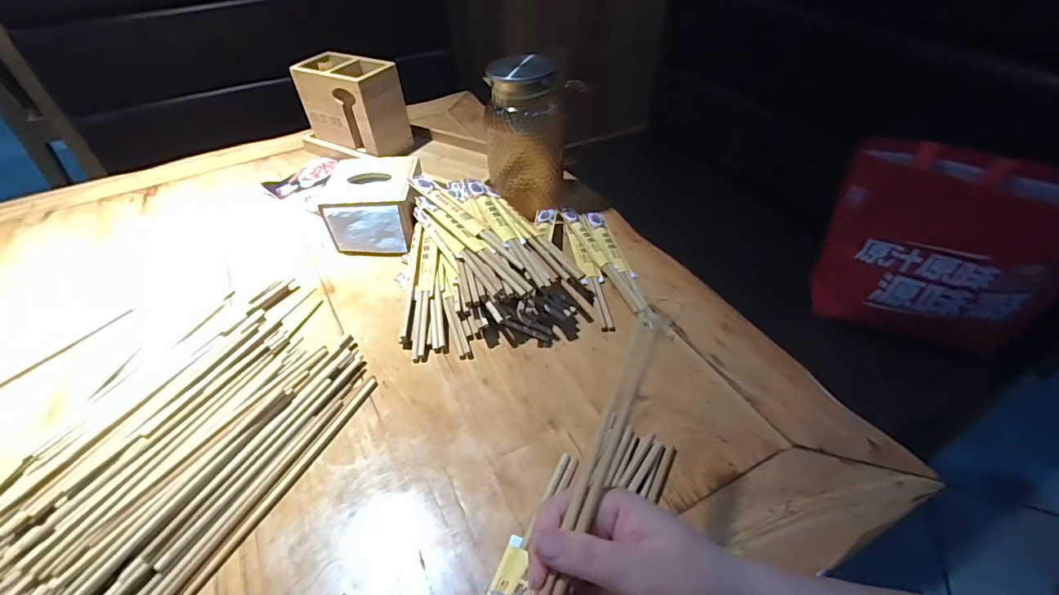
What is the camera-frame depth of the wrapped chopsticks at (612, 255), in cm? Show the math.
Edges: (594, 212), (643, 305)
Actual size parallel to the image plane ≈ 14.6 cm
Size in the image = √((643 - 594)² + (305 - 212)²) = 105 px
Focal length ≈ 480 px
Distance = focal length · actual size / size in the image = 480 · 14.6 / 105 = 66.7 cm
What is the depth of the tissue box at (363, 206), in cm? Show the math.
Edges: (317, 205), (413, 205)
Actual size parallel to the image plane ≈ 14.3 cm
Size in the image = 413 - 317 = 96 px
Distance = focal length · actual size / size in the image = 480 · 14.3 / 96 = 71.5 cm
